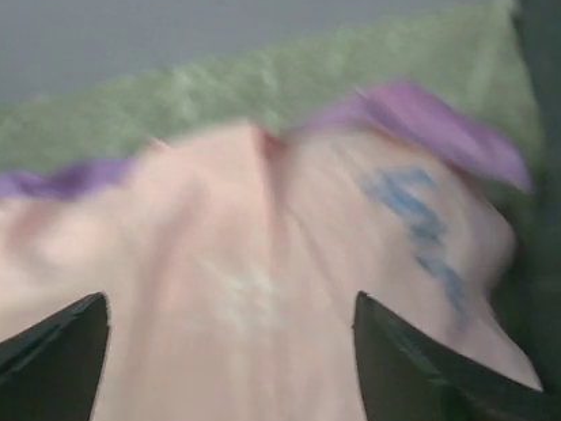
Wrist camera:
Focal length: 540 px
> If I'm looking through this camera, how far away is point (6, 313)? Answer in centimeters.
31.3cm
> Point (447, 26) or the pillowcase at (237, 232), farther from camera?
Point (447, 26)
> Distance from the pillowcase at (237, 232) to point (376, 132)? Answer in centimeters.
11.5cm
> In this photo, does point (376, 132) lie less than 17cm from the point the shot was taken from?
No
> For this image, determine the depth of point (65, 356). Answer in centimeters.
11.3cm
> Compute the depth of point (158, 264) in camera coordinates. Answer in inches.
11.9in
